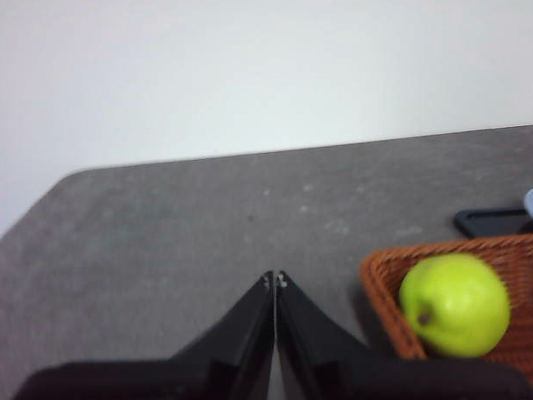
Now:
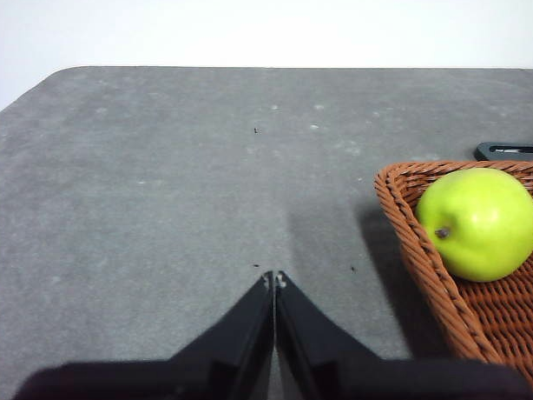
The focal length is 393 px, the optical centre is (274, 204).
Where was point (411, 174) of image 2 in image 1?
[391, 261]
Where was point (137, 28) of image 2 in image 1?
[137, 131]
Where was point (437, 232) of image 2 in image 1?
[418, 318]
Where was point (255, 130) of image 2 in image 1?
[250, 218]
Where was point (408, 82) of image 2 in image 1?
[387, 154]
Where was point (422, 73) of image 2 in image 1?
[399, 144]
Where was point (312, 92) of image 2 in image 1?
[300, 173]
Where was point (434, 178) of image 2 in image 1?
[413, 262]
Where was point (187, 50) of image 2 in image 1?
[183, 145]
